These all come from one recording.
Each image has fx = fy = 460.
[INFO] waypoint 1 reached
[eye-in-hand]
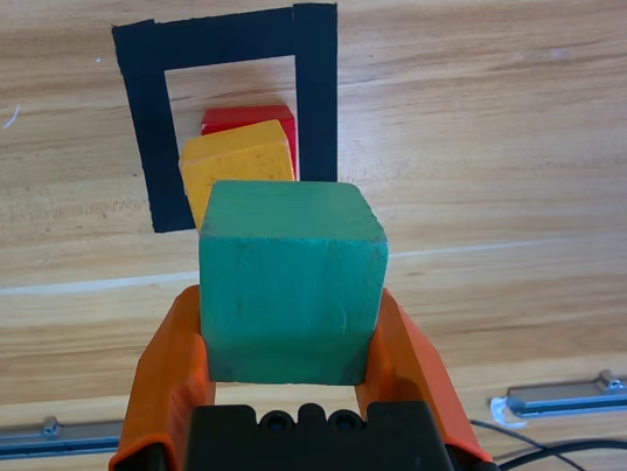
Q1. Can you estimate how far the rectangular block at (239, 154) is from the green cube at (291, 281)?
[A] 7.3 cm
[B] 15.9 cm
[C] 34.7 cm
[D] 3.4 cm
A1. A

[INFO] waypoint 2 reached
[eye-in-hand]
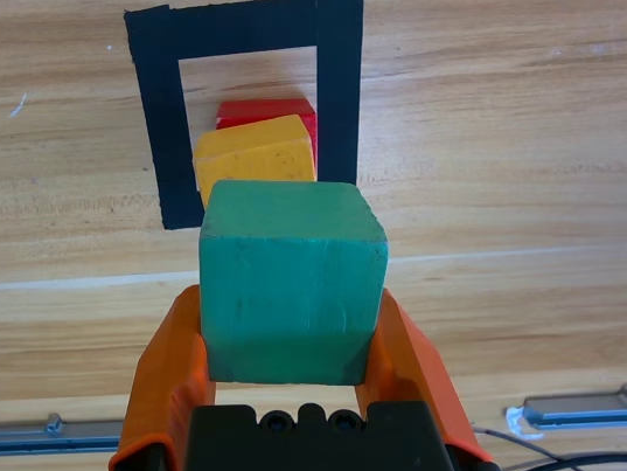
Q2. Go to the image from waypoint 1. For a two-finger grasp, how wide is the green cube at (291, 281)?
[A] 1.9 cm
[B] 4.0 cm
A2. B

